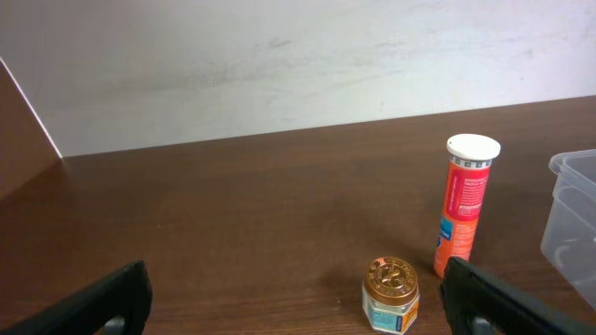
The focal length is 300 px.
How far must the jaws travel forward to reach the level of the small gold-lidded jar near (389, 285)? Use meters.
Looks like 0.090 meters.
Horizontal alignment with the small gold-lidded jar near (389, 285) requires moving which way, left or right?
Confirmed: right.
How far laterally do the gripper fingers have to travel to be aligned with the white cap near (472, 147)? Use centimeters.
About 12.7 centimeters to the right, I think.
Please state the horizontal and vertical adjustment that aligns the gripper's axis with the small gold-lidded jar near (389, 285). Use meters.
You'd move 0.067 meters to the right and 0.102 meters down.
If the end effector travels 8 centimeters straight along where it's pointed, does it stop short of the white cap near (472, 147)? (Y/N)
Y.
